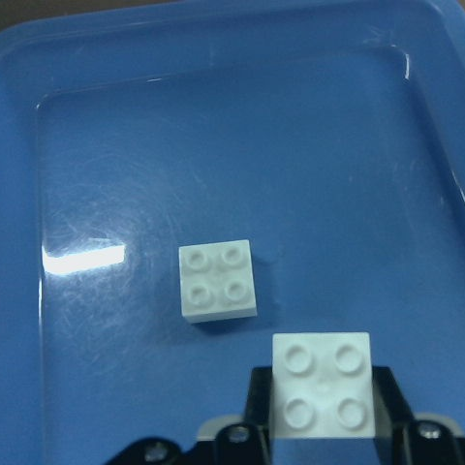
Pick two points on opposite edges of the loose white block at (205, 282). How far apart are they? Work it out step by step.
Real size ≈ 3.2 cm
Edge pixels: (180, 285), (253, 278)
Size in the image = √((253 - 180)² + (285 - 278)²) = 73 px
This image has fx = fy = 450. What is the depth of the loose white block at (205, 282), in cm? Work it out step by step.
Distance = focal length · real size / size in the image = 450 · 3.2 / 73 = 19.7 cm
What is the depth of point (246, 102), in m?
0.26
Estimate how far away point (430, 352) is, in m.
0.21
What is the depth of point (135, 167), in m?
0.24
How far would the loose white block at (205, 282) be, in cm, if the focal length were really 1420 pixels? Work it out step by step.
Distance = focal length · real size / size in the image = 1420 · 3.2 / 73 = 62.2 cm
